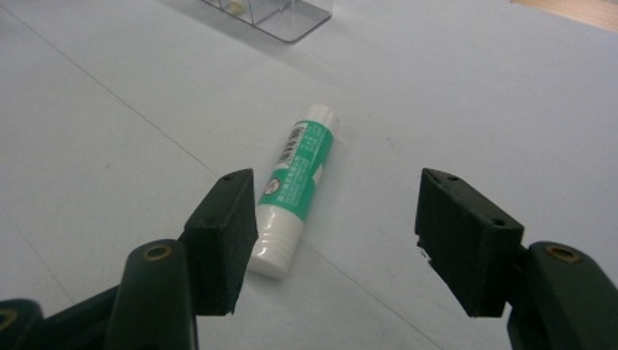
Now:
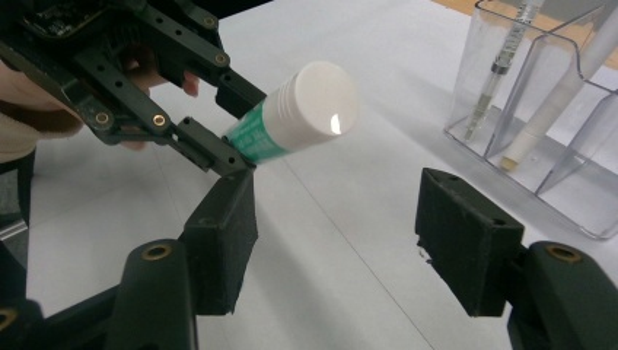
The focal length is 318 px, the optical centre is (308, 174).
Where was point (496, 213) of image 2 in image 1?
on the gripper
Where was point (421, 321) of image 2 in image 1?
[153, 116]
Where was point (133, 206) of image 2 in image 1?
out of view
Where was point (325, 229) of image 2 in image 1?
[80, 79]
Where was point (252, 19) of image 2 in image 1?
out of view
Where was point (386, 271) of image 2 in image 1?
[130, 94]
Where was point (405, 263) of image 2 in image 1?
[147, 86]
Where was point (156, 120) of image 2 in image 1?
moved
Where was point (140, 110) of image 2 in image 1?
moved
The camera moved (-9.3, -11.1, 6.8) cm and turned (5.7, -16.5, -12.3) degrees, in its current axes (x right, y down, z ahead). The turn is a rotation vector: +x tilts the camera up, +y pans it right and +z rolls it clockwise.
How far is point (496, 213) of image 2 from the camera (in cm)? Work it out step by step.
Same point in image 1: it moves with the camera, so can't triangulate
Depth by eye ≈ 7.6 cm
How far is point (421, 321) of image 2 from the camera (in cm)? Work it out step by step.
Same point in image 1: (153, 116)
Lens distortion: small
Without the rotation = (153, 116) rotated by (-5.7, 16.5, 12.3) degrees = (266, 132)
Parallax in y = 132 − 321 = -189 px
Pixels from centre = 132 − 174 = -42 px
Depth = (focal length × move down − pixels from centre × move ahead) ÷ parallax = (318 × (-11.1) − (-42) × 6.8) ÷ (-189) = (-3529.8 − (-285.6)) ÷ (-189) = -3244.2 ÷ (-189) = 17.2 cm
